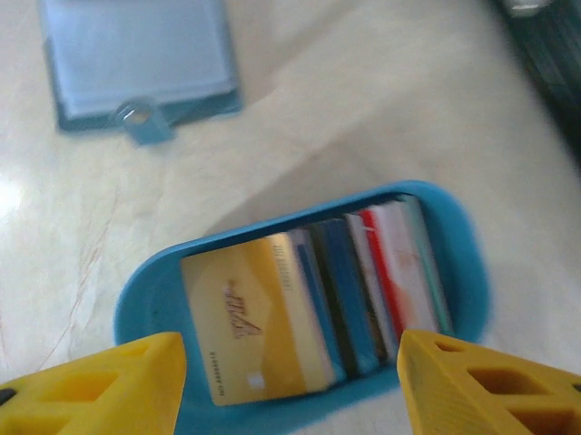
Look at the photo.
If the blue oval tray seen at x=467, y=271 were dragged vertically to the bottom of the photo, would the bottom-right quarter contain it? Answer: yes
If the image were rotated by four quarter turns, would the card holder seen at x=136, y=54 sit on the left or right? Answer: left
